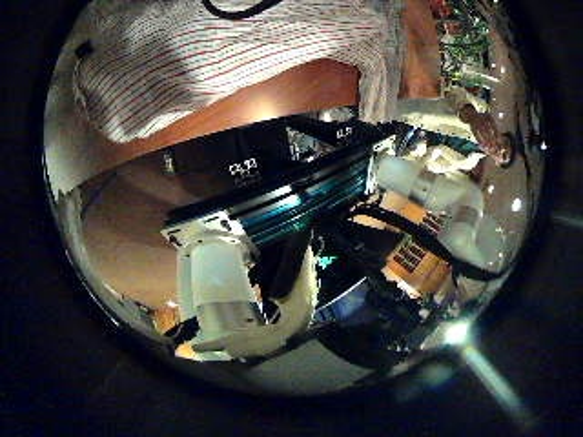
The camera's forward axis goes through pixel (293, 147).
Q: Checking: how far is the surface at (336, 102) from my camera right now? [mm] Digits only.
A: 161
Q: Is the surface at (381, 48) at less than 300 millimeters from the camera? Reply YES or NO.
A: YES
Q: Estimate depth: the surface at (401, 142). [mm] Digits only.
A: 700
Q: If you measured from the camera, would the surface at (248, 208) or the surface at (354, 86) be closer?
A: surface at (354, 86)
